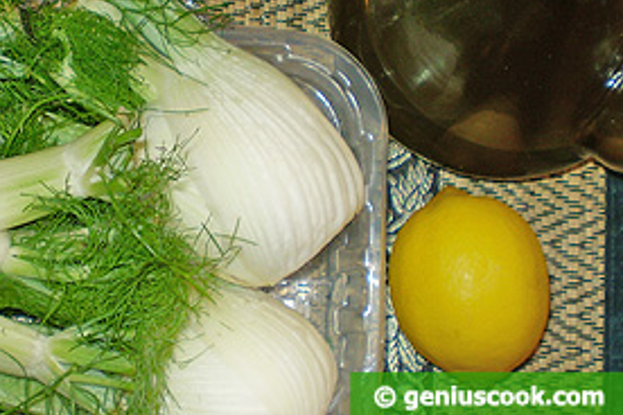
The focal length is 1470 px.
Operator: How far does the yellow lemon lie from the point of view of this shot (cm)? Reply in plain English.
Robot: I'd estimate 59.7 centimeters.
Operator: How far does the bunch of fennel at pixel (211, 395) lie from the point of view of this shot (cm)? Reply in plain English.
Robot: I'd estimate 57.4 centimeters.
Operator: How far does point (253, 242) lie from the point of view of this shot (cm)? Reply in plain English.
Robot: I'd estimate 58.3 centimeters.
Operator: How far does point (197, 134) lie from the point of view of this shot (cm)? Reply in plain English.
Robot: I'd estimate 57.5 centimeters.
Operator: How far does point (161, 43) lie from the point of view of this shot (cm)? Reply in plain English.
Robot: I'd estimate 58.4 centimeters.
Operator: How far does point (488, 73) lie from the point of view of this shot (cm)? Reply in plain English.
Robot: I'd estimate 59.6 centimeters.
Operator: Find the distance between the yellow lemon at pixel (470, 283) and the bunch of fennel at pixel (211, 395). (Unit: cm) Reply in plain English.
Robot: Roughly 11.7 centimeters.
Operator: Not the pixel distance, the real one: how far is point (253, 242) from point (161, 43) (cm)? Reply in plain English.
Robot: Looks like 8.7 centimeters.
